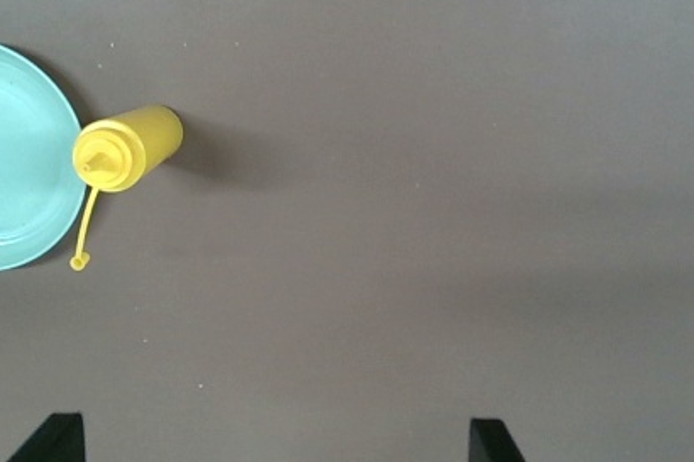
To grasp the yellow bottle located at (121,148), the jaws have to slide left.
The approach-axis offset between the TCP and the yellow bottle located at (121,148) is 26.2cm.
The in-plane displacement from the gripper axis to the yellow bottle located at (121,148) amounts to 11.7cm left and 5.9cm up.
